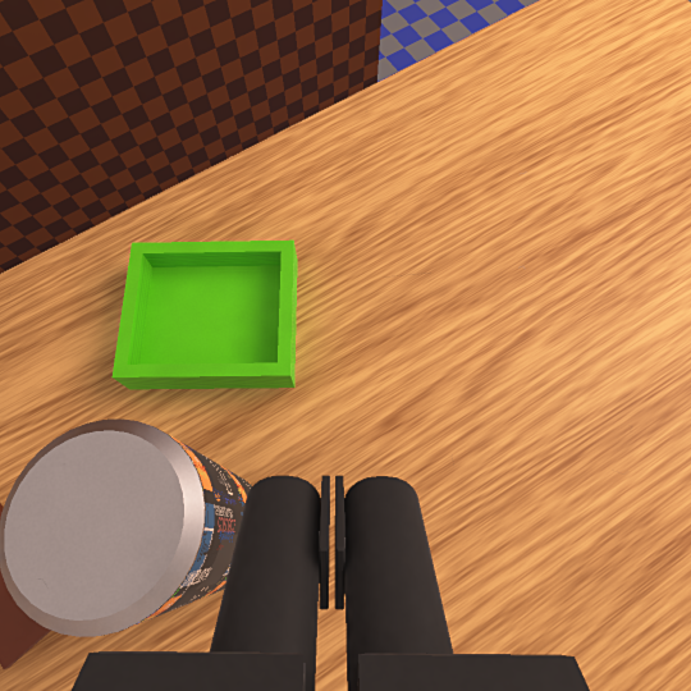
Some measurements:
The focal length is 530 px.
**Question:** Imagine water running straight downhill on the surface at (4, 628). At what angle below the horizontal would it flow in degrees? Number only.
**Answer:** 0

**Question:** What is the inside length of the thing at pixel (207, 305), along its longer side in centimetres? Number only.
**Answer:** 7.5

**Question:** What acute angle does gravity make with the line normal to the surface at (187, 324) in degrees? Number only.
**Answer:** 0

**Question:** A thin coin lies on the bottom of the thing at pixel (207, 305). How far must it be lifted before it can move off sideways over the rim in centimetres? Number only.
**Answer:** 1.6

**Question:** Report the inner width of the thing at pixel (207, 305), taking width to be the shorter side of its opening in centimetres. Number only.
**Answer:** 6.3

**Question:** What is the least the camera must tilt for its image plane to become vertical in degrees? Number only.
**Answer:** 70

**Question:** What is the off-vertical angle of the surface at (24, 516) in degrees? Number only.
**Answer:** 90

